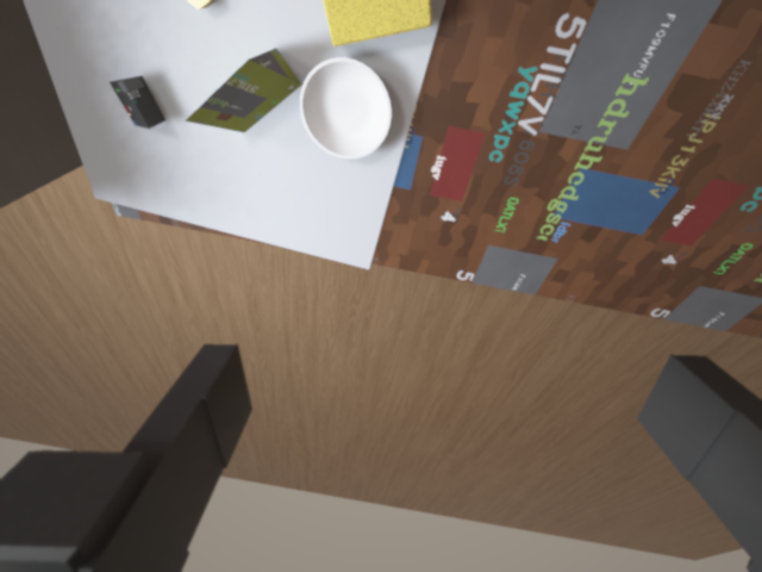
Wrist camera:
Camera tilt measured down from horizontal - 48°
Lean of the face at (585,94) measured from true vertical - 90°
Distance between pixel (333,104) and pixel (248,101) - 9 cm
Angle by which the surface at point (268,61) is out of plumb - 1°
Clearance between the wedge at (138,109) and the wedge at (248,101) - 8 cm
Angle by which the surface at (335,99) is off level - 0°
